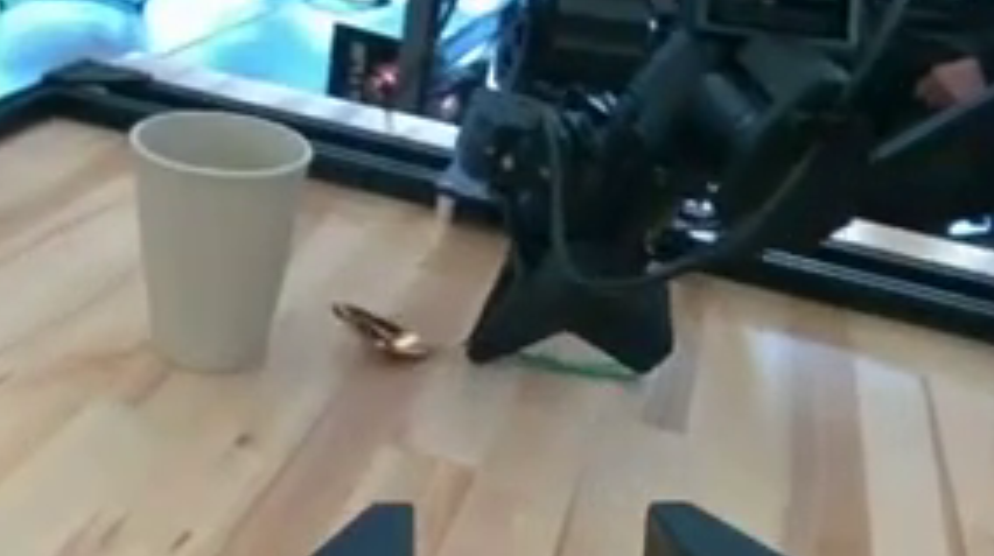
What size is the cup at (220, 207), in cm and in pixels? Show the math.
True size ≈ 13.1 cm
Opposite edges: (220, 113), (220, 372)
Apparent size = 372 − 113 = 259 px
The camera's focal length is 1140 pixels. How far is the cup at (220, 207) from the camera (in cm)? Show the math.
Depth = focal length × true size ÷ apparent size = 1140 × 13.1 ÷ 259 = 57.7 cm
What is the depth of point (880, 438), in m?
0.610
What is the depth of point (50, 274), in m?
0.640
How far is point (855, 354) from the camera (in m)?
0.698
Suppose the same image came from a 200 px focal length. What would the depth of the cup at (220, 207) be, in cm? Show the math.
Depth = focal length × true size ÷ apparent size = 200 × 13.1 ÷ 259 = 10.1 cm
